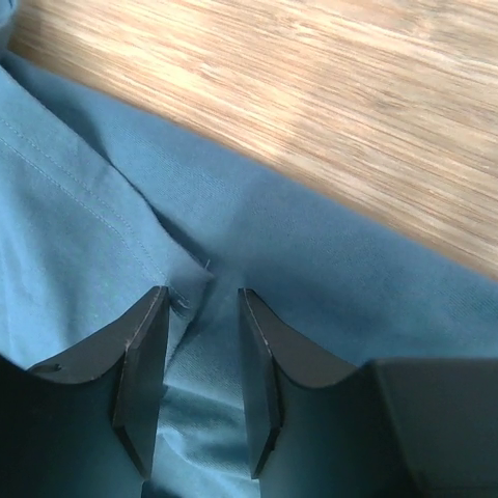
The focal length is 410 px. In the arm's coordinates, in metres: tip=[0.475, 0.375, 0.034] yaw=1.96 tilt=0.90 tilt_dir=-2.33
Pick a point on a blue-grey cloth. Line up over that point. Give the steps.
Blue-grey cloth: pixel (36, 201)
Going straight down, the gripper lands at: (204, 295)
Gap right in the picture ≈ -0.086 m
Gap up in the picture ≈ 0.035 m
Picture right, in the arm's axes = (cos(yaw), sin(yaw)) = (cos(1.96), sin(1.96)) = (-0.379, 0.925)
Picture up, in the arm's axes = (-sin(yaw), cos(yaw)) = (-0.925, -0.379)
Move = gap right × picture right + gap up × picture up = -0.086 × (-0.379, 0.925) + 0.035 × (-0.925, -0.379) = (0.000, -0.093) m
New position = tip + move = (0.475, 0.375) + (0.000, -0.093) = (0.475, 0.282) m
Length of the move = √(0.000² + (-0.093)²) = 0.093 m
Lined up already (within 0.02 m)? 0.093 ≥ 0.02, so no
